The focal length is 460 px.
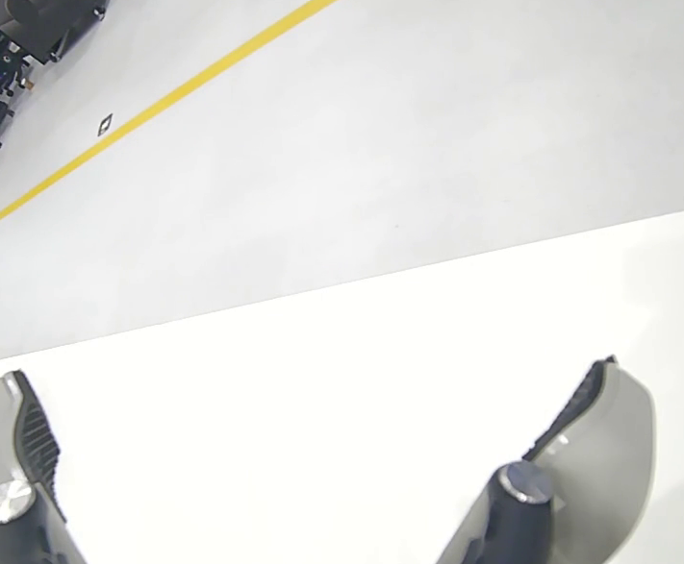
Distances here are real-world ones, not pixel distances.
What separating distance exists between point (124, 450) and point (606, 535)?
521 mm

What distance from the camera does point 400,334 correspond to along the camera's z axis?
36.2 centimetres

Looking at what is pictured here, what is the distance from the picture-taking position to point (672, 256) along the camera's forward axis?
29.1 centimetres

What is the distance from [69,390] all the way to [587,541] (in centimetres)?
66.6

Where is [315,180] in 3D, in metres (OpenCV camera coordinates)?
(-0.095, -0.302, 1.405)

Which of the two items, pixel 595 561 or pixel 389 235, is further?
pixel 389 235

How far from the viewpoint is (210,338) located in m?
0.474

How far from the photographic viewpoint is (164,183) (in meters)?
1.848

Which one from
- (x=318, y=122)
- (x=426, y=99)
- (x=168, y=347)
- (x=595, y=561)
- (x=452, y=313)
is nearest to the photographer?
(x=595, y=561)

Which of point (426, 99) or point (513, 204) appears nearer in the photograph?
point (513, 204)

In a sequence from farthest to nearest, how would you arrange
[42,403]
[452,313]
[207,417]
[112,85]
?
[112,85], [42,403], [207,417], [452,313]

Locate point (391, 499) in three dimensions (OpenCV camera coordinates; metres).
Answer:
(0.034, 0.155, 0.315)

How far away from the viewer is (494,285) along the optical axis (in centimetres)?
34.0

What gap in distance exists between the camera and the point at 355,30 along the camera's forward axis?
159.4 centimetres

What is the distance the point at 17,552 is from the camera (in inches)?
2.34

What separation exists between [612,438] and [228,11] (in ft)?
8.196

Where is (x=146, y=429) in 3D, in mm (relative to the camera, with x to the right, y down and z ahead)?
(-221, 163, 468)

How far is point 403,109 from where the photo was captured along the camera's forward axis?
1.333m

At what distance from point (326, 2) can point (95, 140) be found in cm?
144.1

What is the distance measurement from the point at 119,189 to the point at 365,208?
4.433 feet

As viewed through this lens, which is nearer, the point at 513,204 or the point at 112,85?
the point at 513,204

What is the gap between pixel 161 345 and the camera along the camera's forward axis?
0.510 meters

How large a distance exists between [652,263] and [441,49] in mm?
1232
